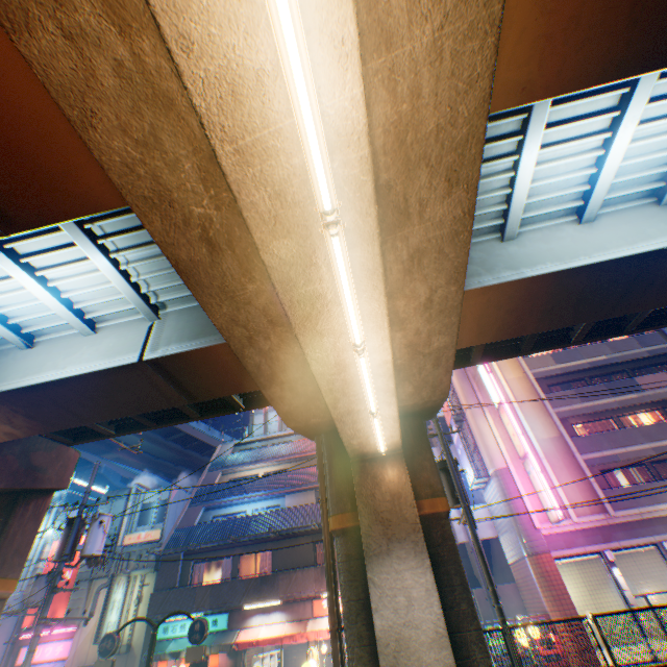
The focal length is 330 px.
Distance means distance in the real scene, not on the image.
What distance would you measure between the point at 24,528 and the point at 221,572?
43.3 feet

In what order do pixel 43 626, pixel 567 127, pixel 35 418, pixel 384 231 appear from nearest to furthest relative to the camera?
pixel 384 231 → pixel 567 127 → pixel 35 418 → pixel 43 626

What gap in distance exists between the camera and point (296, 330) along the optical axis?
5262 mm

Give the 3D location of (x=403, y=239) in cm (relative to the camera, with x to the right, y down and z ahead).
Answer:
(104, -139, 493)

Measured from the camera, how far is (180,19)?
8.21ft

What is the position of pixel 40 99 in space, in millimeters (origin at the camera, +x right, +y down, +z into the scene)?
(-3441, -2745, 3912)

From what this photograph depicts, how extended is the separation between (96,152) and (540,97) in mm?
5560

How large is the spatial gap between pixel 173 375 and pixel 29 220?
425cm

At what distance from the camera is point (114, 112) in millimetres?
3395

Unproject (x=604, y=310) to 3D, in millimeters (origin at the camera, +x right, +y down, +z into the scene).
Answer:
(6595, -570, 8102)

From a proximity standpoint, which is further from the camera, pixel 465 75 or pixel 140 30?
pixel 465 75

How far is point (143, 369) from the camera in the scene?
7863 millimetres

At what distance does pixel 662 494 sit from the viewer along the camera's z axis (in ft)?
60.2

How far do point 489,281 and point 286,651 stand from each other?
91.0 ft

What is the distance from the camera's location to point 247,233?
459cm

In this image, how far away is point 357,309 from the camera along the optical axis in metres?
5.02

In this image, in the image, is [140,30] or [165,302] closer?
[140,30]

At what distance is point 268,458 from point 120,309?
2231 centimetres

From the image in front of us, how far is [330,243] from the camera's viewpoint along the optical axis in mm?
4074

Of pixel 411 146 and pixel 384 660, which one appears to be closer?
pixel 411 146

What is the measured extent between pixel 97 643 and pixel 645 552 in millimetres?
36331

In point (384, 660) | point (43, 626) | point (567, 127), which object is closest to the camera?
point (567, 127)

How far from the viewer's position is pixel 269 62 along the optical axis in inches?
108
